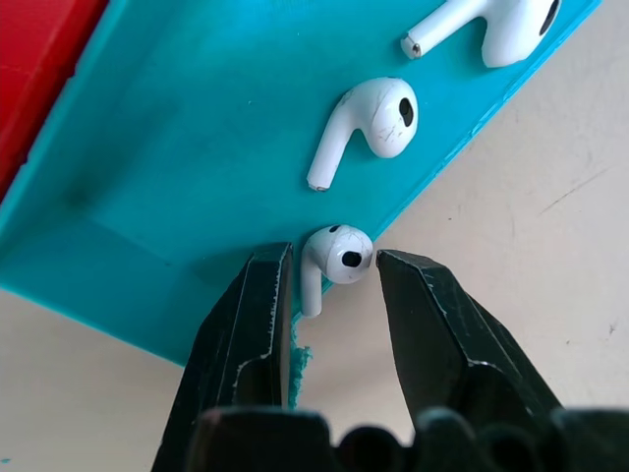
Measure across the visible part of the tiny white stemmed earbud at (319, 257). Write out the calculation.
True size ≈ 1.4 cm
Edge pixels: (306, 242), (342, 284)
Size in the image = √((342 − 306)² + (284 − 242)²) = 55 px
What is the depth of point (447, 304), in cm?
6.8
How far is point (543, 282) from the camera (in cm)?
12.2
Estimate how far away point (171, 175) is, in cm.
8.8
